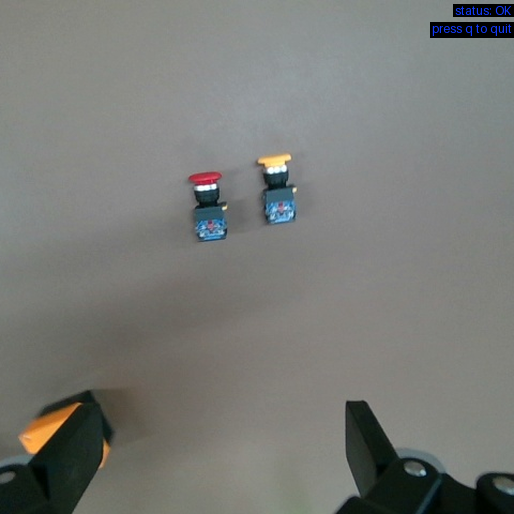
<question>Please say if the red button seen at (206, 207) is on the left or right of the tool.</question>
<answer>The lateral correction needed for the red button seen at (206, 207) is to the left.</answer>
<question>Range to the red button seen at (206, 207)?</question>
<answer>The camera is separated from the red button seen at (206, 207) by 483 mm.</answer>
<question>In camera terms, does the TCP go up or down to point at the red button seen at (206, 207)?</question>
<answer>From the wrist cam's viewpoint, getting the tool on the red button seen at (206, 207) means going up.</answer>
